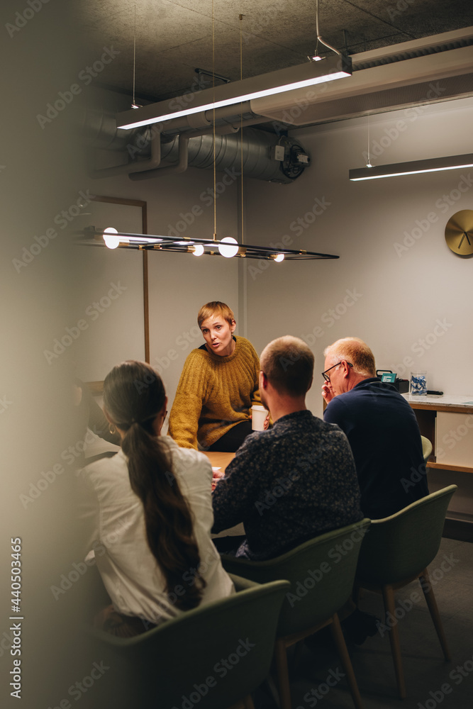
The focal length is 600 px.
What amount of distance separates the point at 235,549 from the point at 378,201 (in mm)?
3702

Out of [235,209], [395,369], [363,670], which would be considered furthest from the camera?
[235,209]

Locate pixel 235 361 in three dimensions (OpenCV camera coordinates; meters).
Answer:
(-0.01, 0.04, 3.14)

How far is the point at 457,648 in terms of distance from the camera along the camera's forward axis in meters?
2.54

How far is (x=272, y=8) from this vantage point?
11.2 feet

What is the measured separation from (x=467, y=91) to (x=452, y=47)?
1.46ft

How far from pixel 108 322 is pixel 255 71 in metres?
4.44

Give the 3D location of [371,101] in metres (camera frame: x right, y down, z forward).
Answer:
(0.76, -1.42, 3.34)

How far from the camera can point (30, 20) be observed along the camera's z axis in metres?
0.46

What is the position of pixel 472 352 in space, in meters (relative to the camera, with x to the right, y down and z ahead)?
(1.80, -0.02, 4.54)

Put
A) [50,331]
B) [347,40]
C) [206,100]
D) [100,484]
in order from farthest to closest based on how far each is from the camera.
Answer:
[347,40]
[206,100]
[100,484]
[50,331]

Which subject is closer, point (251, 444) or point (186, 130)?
point (251, 444)

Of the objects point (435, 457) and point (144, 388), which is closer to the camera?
point (144, 388)

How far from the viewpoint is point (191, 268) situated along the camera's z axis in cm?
546

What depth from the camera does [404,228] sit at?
4.90 meters

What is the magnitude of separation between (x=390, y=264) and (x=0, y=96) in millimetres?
4801

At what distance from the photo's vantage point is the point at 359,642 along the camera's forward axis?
8.40 ft

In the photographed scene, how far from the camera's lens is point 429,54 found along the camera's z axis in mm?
2908

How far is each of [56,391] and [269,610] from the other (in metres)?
1.15

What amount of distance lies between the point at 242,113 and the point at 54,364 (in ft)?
12.6

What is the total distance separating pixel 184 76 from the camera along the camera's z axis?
14.7 feet

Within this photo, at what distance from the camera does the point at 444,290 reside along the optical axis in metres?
4.69

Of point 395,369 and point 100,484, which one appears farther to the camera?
point 395,369
